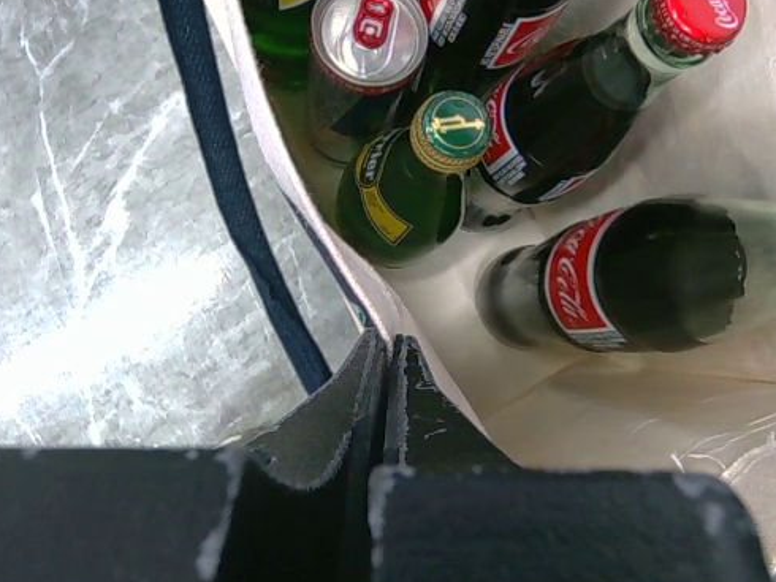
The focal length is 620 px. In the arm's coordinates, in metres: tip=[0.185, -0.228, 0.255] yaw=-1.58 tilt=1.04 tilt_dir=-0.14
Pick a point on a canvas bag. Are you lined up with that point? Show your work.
Canvas bag: at (770, 67)
Spot straight below the gripper: (324, 356)
Gap right in the image ≈ 0.135 m
Gap up in the image ≈ 0.100 m
Image right, in the arm's axes = (cos(yaw), sin(yaw)) = (cos(-1.58), sin(-1.58)) = (-0.009, -1.000)
Image up, in the arm's axes = (-sin(yaw), cos(yaw)) = (1.000, -0.009)
Move = gap right · image right + gap up · image up = 0.135 · (-0.009, -1.000) + 0.100 · (1.000, -0.009) = (0.099, -0.136) m
Goal = tip + move = (0.185, -0.228) + (0.099, -0.136) = (0.284, -0.364) m
Distance to move = √(0.099² + (-0.136)²) = 0.168 m
Lined up (within 0.02 m)? 0.168 ≥ 0.02, so no
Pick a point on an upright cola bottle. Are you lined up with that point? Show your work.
Upright cola bottle: at (580, 105)
Spot straight below the gripper: (324, 356)
Gap right in the image ≈ 0.077 m
Gap up in the image ≈ 0.093 m
Image right, in the arm's axes = (cos(yaw), sin(yaw)) = (cos(-1.58), sin(-1.58)) = (-0.009, -1.000)
Image up, in the arm's axes = (-sin(yaw), cos(yaw)) = (1.000, -0.009)
Move = gap right · image right + gap up · image up = 0.077 · (-0.009, -1.000) + 0.093 · (1.000, -0.009) = (0.092, -0.078) m
Goal = tip + move = (0.185, -0.228) + (0.092, -0.078) = (0.277, -0.306) m
Distance to move = √(0.092² + (-0.078)²) = 0.121 m
Lined up (within 0.02 m)? 0.121 ≥ 0.02, so no
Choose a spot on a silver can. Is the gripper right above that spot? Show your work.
Silver can: at (366, 32)
Spot straight below the gripper: (324, 356)
Gap right in the image ≈ 0.003 m
Gap up in the image ≈ 0.139 m
Image right, in the arm's axes = (cos(yaw), sin(yaw)) = (cos(-1.58), sin(-1.58)) = (-0.009, -1.000)
Image up, in the arm's axes = (-sin(yaw), cos(yaw)) = (1.000, -0.009)
Move = gap right · image right + gap up · image up = 0.003 · (-0.009, -1.000) + 0.139 · (1.000, -0.009) = (0.139, -0.004) m
Goal = tip + move = (0.185, -0.228) + (0.139, -0.004) = (0.324, -0.232) m
Distance to move = √(0.139² + (-0.004)²) = 0.139 m
Lined up (within 0.02 m)? 0.139 ≥ 0.02, so no
